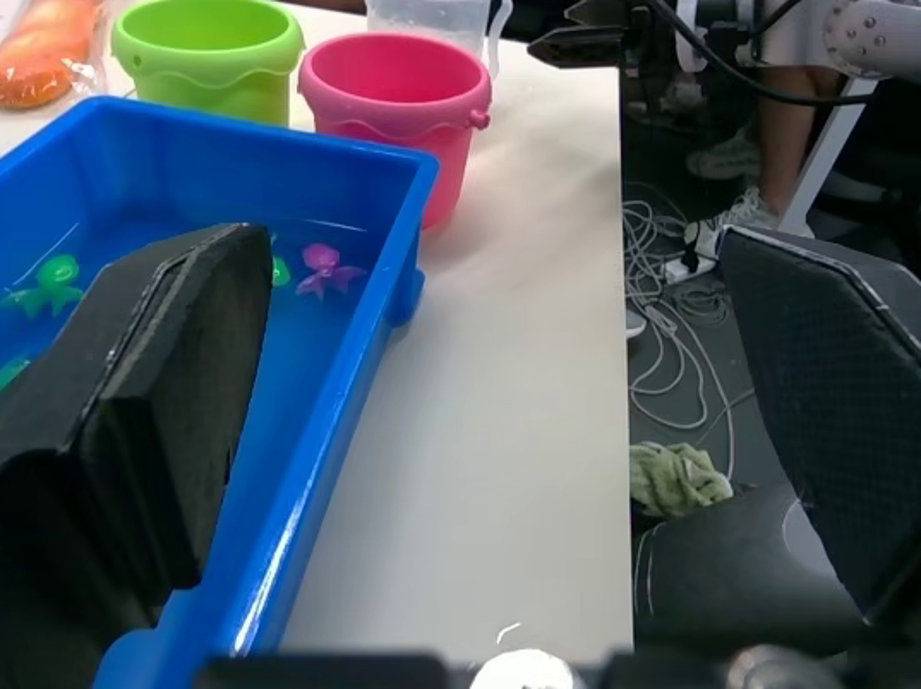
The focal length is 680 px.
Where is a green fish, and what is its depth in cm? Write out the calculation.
Pixel: (55, 290)
Opposite edges: (26, 312), (77, 266)
Span in pixels = √((77 − 26)² + (312 − 266)²) = 69 px
Real span ≈ 3.2 cm
Depth = focal length × real span ÷ span in pixels = 680 × 3.2 ÷ 69 = 31.5 cm
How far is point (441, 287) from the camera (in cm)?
39.1
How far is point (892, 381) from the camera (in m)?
0.06
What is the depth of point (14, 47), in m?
0.52
